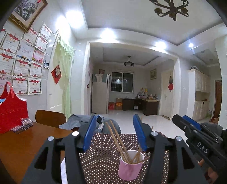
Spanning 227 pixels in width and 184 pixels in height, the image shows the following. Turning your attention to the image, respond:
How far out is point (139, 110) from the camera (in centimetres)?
424.9

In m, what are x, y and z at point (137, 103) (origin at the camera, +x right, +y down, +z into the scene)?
(1.186, 0.443, 4.401)

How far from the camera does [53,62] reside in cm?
126.0

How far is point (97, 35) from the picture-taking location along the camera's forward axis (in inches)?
76.16

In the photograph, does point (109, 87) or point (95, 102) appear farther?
point (109, 87)

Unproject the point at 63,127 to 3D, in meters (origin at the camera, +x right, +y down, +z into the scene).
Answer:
(-0.421, 0.279, 0.600)

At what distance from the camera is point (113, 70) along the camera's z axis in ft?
15.163

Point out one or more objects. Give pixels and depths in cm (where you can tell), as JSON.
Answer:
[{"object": "pink cup", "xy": [131, 165], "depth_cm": 18.8}, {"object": "desk", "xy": [25, 141]}]

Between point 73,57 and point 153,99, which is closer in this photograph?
point 73,57

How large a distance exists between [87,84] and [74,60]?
804 mm

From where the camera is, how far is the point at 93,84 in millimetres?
3510

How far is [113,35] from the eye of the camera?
192.8 centimetres

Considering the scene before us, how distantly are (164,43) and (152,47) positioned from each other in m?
0.408

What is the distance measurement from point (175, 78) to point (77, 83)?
319.2 cm

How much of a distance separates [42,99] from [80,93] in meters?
1.169

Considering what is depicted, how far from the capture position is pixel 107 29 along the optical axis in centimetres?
169.3

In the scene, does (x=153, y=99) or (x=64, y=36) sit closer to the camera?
(x=64, y=36)

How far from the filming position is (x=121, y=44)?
2.133 metres
